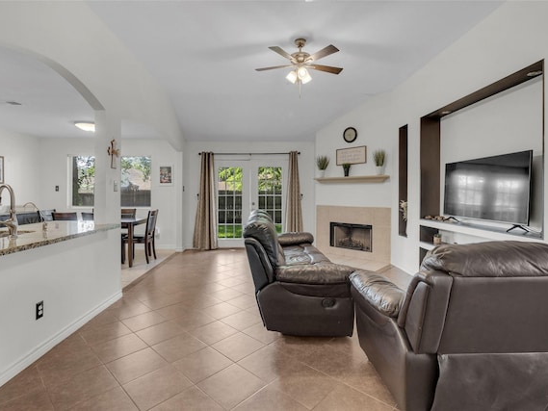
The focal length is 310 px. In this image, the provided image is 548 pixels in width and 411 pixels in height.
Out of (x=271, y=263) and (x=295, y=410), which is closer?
(x=295, y=410)

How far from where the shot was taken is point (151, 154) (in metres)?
6.70

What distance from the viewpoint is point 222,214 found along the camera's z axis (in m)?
6.95

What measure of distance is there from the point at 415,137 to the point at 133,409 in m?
4.21

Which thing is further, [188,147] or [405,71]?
[188,147]

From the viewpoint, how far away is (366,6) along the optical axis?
280 centimetres

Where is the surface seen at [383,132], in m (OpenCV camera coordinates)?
(1.76, -1.17, 4.99)

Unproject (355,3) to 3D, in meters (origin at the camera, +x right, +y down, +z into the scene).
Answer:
(0.72, -1.79, 2.76)

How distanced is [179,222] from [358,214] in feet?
11.9

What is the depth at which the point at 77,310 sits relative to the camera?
267 cm

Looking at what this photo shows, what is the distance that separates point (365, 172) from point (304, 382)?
13.3ft

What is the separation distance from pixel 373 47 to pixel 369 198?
2.51 meters

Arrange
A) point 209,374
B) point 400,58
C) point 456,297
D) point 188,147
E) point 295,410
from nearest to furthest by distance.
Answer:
point 456,297
point 295,410
point 209,374
point 400,58
point 188,147

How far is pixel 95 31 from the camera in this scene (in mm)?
2872

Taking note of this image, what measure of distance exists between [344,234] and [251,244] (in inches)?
148

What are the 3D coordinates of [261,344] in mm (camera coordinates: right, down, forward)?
(-99, 1088, 2424)

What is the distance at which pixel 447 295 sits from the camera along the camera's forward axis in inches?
52.0

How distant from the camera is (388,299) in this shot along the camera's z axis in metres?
1.63

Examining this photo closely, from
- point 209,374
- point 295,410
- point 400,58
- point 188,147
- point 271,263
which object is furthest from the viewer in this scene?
point 188,147

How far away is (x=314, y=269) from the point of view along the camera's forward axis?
7.80ft

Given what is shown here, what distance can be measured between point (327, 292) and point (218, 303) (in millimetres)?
1458

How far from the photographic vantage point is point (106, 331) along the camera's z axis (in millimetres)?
2607

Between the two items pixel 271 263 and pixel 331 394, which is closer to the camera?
pixel 331 394
